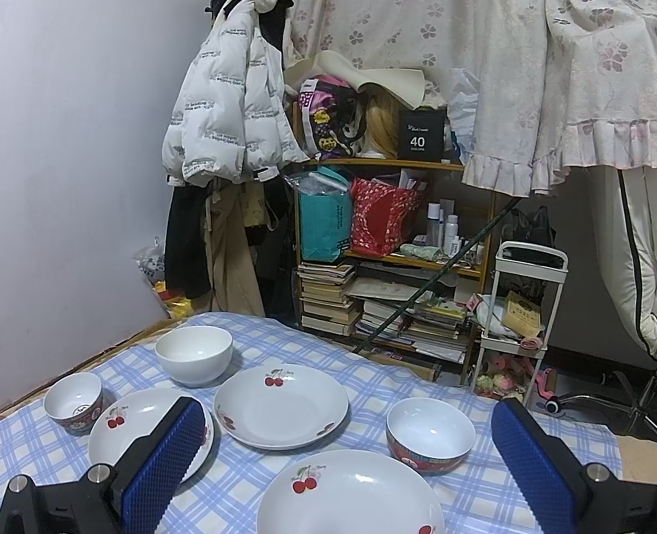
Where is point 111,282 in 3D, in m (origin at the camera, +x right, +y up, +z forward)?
(-0.901, -0.040, 1.202)

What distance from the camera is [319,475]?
1.089 ft

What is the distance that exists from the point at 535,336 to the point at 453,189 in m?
0.633

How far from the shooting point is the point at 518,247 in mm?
748

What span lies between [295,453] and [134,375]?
1.114ft

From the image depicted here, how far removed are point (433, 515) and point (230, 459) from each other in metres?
0.249

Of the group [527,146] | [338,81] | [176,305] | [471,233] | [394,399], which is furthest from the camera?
[176,305]

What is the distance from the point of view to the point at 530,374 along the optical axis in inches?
40.54

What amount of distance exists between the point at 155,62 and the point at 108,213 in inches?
27.30

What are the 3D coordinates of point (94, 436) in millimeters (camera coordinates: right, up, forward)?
(-328, -219, 339)

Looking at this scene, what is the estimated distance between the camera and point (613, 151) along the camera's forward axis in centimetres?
45.6

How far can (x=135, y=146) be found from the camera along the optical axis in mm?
1186

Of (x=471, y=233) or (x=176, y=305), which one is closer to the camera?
(x=471, y=233)

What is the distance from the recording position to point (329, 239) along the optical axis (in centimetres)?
116.5

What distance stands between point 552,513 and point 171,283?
1.361 m

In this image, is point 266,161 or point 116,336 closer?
point 266,161

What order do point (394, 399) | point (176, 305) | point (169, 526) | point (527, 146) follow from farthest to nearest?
point (176, 305)
point (527, 146)
point (394, 399)
point (169, 526)

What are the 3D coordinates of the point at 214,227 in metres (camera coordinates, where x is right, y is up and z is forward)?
(-0.426, 0.153, 1.222)

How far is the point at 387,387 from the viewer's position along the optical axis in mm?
493

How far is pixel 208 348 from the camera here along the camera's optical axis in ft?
1.847

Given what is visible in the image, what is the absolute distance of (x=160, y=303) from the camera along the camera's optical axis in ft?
4.655

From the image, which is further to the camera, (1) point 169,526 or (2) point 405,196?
(2) point 405,196

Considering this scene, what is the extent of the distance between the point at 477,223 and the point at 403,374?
813 millimetres
